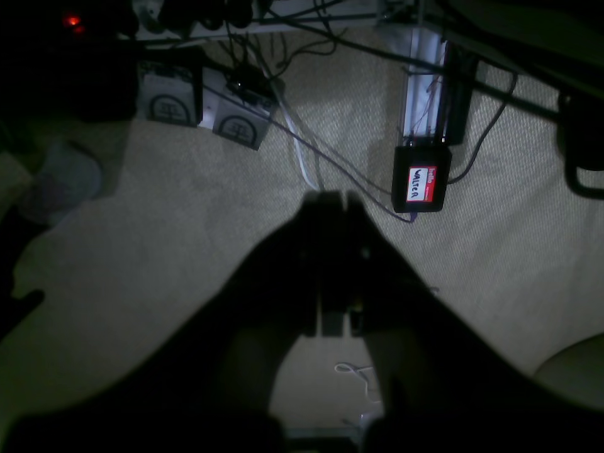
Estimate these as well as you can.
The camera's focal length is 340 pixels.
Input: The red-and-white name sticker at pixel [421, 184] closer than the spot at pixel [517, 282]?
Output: Yes
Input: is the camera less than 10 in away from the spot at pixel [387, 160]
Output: No
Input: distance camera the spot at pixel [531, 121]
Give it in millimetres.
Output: Around 559 mm
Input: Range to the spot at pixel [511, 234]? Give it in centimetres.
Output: Around 68 cm
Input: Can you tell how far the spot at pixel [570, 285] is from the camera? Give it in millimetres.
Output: Around 739 mm
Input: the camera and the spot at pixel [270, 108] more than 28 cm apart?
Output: Yes
